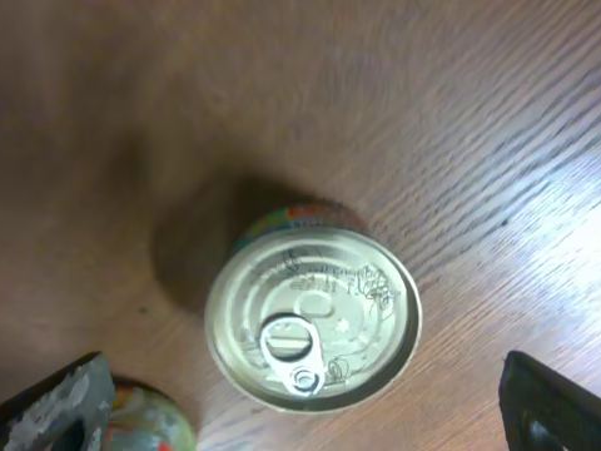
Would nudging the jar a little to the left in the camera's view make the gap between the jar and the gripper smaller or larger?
larger

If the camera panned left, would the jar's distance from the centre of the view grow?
no

